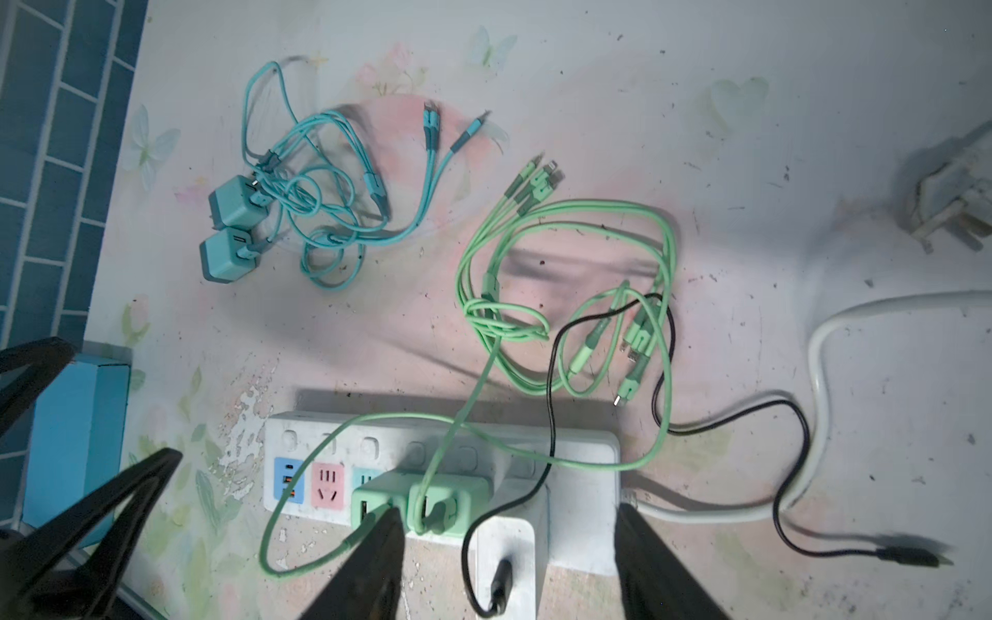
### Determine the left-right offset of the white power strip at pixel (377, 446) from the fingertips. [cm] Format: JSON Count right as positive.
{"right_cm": -9.7}

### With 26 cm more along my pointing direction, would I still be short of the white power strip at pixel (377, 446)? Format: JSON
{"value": false}

